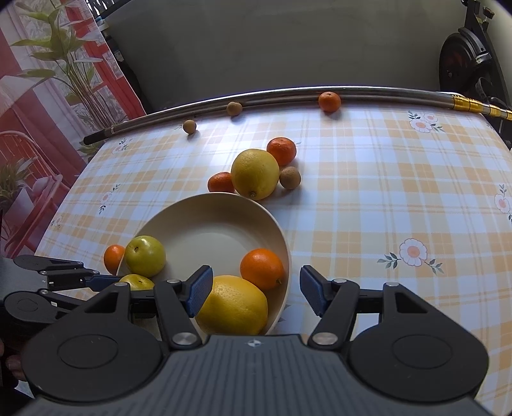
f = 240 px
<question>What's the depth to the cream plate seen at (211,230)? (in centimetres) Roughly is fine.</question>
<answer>27</answer>
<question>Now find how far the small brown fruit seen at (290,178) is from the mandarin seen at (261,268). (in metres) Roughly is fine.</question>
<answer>0.12</answer>
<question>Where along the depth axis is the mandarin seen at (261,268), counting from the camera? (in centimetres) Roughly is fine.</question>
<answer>19</answer>
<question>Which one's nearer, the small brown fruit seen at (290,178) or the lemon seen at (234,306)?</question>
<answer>lemon</answer>
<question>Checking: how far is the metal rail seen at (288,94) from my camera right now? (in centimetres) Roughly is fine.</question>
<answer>39</answer>
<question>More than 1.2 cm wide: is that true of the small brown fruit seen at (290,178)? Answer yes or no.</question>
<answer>yes</answer>
